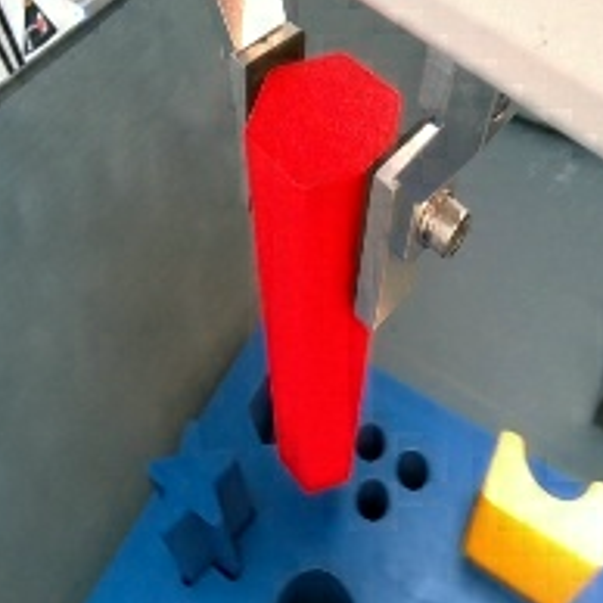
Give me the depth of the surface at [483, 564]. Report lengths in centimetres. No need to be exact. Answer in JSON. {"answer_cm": 24}
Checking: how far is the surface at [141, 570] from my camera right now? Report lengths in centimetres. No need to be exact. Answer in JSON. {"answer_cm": 25}
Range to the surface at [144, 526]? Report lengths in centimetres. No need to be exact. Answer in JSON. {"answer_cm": 26}
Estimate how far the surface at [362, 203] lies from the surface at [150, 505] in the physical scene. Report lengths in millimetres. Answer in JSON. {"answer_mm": 205}
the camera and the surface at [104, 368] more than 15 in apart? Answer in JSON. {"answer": false}
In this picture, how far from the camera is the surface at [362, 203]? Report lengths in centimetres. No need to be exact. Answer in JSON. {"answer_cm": 13}
